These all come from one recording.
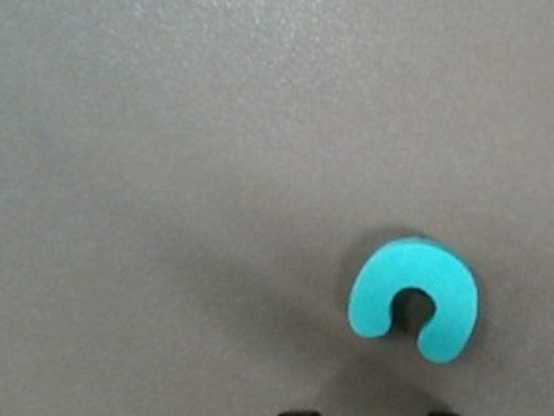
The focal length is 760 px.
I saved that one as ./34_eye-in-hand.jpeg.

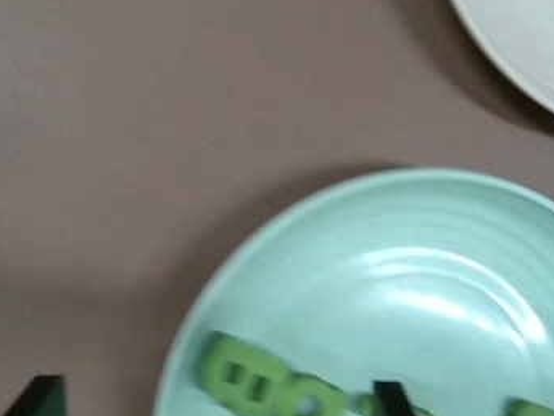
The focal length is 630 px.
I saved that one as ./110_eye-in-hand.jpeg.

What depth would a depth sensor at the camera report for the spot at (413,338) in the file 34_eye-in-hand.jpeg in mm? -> 155 millimeters
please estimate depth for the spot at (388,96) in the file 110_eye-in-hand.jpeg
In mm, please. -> 251 millimeters
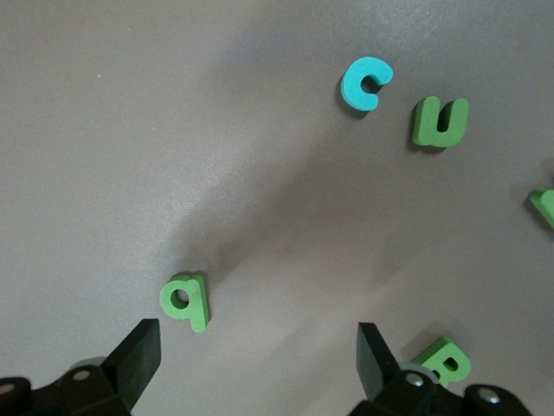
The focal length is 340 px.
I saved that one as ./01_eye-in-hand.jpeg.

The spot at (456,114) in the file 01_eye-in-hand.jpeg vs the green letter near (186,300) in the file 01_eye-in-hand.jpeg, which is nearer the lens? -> The spot at (456,114) in the file 01_eye-in-hand.jpeg
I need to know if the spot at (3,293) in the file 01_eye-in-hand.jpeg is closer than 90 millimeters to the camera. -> No
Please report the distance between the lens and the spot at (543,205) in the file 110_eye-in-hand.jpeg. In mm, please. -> 235 millimeters
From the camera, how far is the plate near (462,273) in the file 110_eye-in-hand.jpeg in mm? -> 250 millimeters
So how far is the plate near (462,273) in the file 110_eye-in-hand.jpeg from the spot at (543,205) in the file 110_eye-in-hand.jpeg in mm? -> 40 millimeters
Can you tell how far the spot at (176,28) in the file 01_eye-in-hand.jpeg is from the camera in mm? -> 169 millimeters
